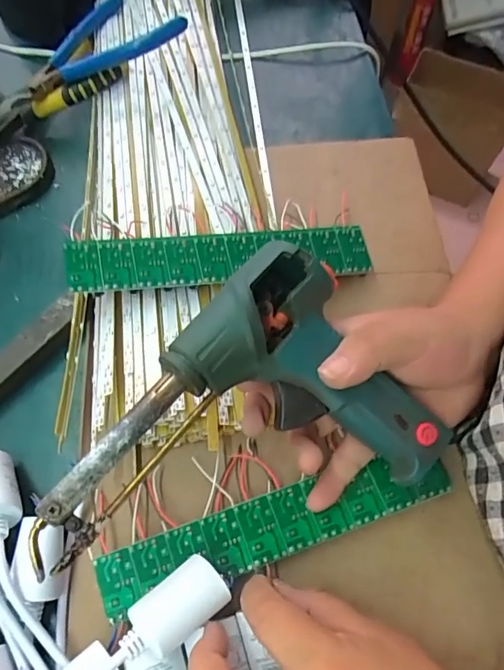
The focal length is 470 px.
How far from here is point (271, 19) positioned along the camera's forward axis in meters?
0.47

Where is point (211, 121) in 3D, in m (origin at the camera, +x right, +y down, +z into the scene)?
(-0.033, -0.166, 0.394)

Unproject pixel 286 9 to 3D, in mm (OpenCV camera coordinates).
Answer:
(31, -298, 473)

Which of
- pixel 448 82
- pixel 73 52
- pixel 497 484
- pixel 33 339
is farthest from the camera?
pixel 448 82

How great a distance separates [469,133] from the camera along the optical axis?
1.13m

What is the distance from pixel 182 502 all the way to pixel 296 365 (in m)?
0.12

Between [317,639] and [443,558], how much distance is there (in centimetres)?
10.7

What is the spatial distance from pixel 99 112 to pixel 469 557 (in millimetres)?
419

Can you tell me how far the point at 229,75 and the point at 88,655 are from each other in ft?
1.51

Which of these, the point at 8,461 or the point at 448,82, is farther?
the point at 448,82

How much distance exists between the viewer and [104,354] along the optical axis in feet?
0.94

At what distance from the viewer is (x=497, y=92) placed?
1.10 metres

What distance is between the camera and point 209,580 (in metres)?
0.22

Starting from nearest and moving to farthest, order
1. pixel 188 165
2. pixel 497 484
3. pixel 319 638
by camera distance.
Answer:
pixel 319 638 → pixel 497 484 → pixel 188 165

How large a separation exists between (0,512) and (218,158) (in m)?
0.29

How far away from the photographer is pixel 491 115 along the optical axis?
1.12 meters

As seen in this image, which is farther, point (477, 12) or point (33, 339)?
point (477, 12)

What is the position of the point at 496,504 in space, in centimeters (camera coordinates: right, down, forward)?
(12.0, 8.5, 22.3)

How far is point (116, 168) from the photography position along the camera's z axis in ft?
1.20

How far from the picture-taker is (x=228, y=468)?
275mm

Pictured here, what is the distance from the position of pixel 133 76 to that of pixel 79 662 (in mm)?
424

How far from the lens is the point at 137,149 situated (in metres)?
0.37

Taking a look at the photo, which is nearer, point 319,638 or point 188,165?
point 319,638
